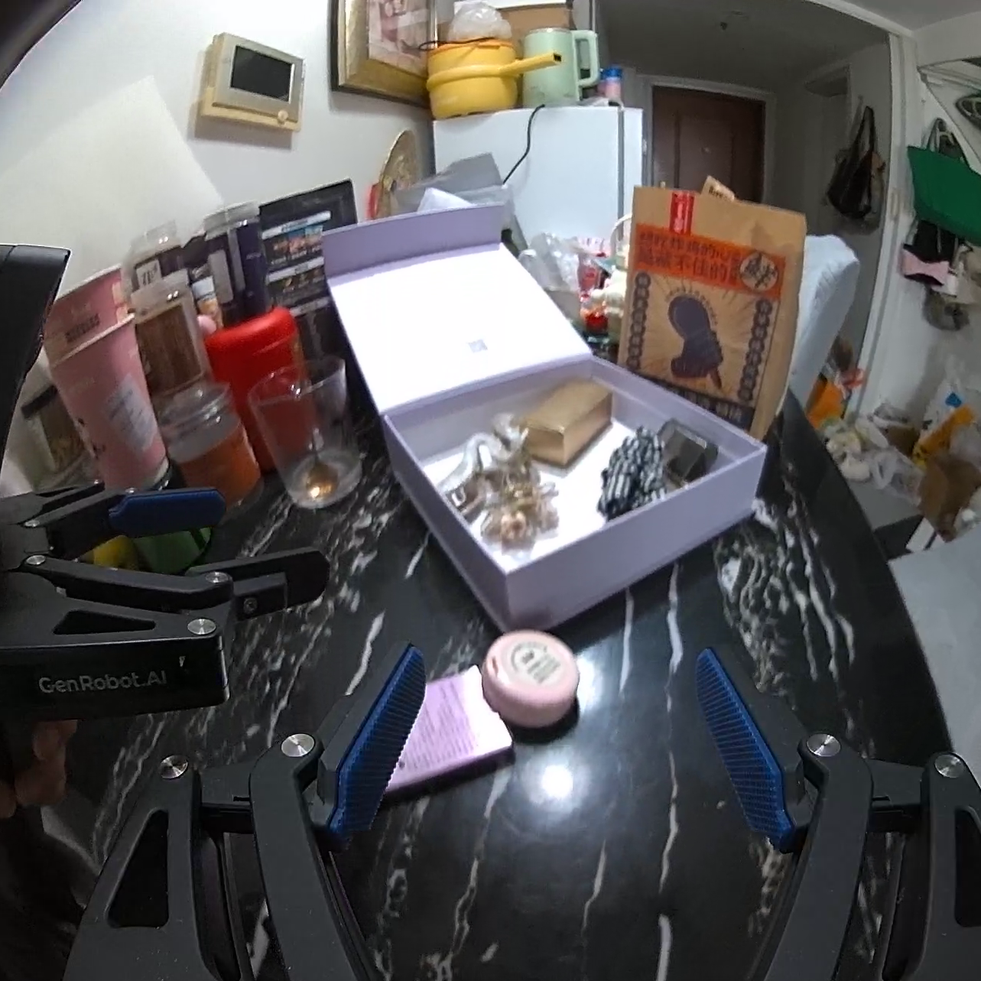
Before I do anything, I need to know how wide the round pink tin @ 531,676 is. (Unit: inches) Round it. Format: JSON

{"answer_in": 2}

Out of the white refrigerator @ 570,164 and the dark entrance door @ 704,145, which one is the farther away? Format: JSON

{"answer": "dark entrance door"}

The black marble tabletop @ 647,841 and the flat purple card @ 448,726: which of them is farther from the lens? Format: JSON

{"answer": "flat purple card"}

The paper food bag @ 713,299 and the dark entrance door @ 704,145: distance? (Unit: inches) Round it. Format: JSON

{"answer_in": 147}

